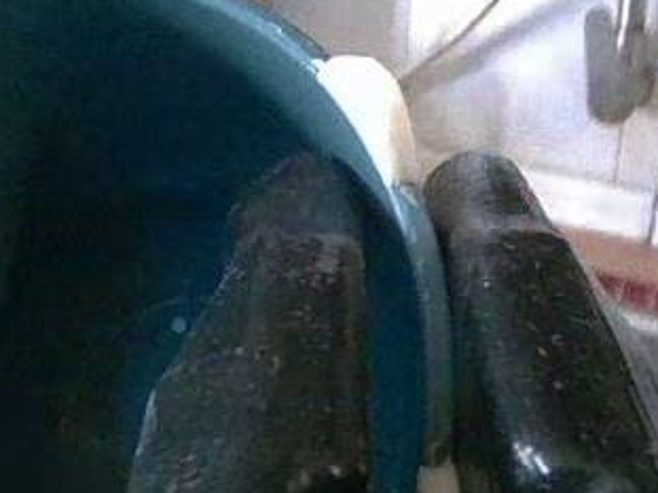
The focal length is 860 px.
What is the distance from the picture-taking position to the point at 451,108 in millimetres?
620

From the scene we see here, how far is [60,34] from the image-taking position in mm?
85

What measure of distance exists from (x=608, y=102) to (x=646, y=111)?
0.074 m

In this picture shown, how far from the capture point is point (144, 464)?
0.052 meters

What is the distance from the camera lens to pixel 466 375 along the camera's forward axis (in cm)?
6.0

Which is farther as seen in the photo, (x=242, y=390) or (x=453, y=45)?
(x=453, y=45)

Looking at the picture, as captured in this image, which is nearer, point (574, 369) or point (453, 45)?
point (574, 369)

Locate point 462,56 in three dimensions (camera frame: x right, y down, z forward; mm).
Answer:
(95, -137, 601)

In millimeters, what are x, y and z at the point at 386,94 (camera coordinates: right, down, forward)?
(5, -13, 70)

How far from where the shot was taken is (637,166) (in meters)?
0.568

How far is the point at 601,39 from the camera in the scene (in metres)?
0.480

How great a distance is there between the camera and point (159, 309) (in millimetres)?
126

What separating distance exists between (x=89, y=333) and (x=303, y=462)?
0.084 metres

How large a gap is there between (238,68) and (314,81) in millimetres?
17

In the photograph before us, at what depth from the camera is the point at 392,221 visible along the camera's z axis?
6.9 cm

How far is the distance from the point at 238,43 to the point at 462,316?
3.7 centimetres

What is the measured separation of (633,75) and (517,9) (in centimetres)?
11.1

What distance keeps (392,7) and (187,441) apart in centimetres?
59.9

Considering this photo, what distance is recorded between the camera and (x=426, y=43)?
2.008ft

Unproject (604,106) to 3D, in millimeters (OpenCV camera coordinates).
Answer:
(161, -82, 494)
